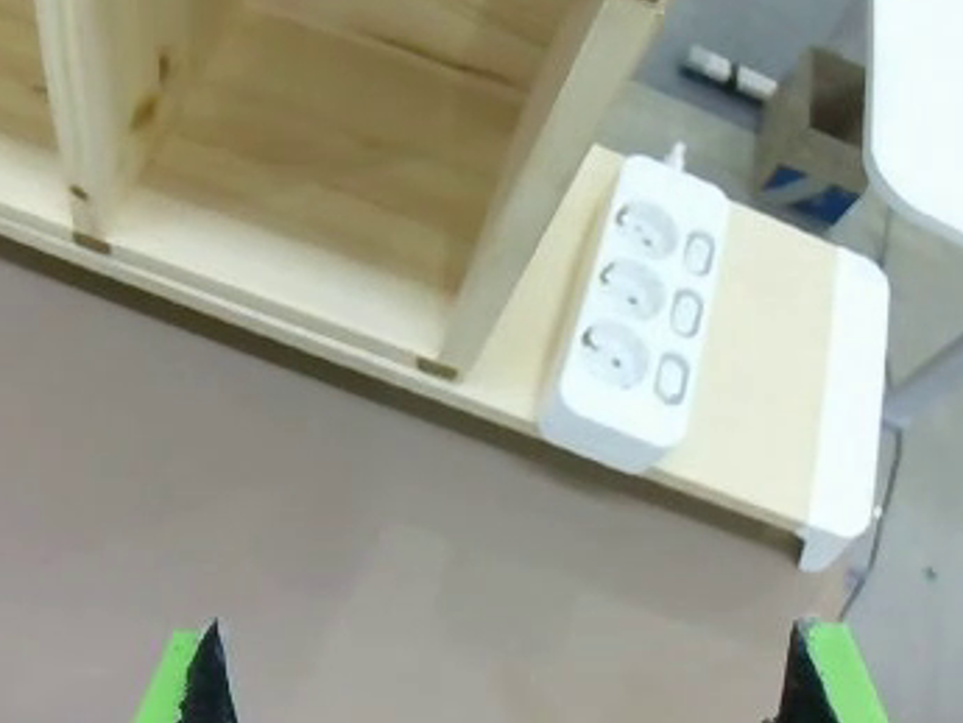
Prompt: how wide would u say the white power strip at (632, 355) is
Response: Roughly 7.0 centimetres.

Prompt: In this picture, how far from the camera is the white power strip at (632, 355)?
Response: 50.3 centimetres from the camera.

